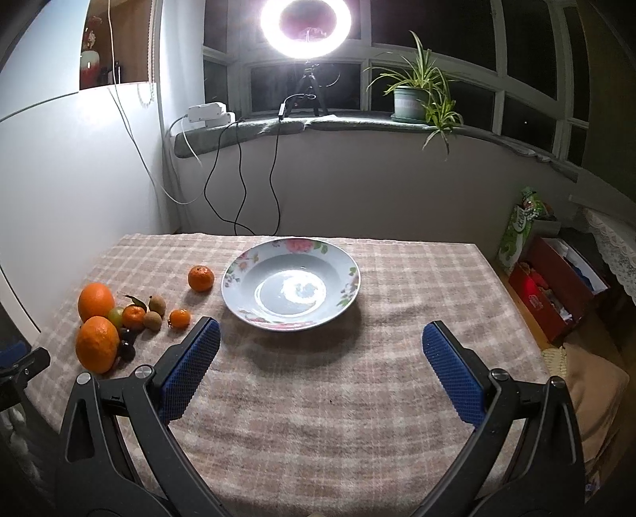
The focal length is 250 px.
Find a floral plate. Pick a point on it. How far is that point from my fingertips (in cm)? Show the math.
Where the fingertips would meet: pixel (321, 318), depth ≈ 12.9 cm
Floral plate: pixel (286, 284), depth ≈ 33.5 cm
Ahead = object depth − fingertip depth = 33.5 − 12.9 = 20.6 cm
Right of the fingertips ≈ -4.8 cm
Down from the fingertips ≈ 1.0 cm
Straight-line distance = √(ahead² + right² + down²) = √(20.6² + (-4.8)² + 1.0²) = 21.2 cm
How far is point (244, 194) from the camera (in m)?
0.690
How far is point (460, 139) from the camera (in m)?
0.570
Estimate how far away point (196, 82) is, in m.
0.704
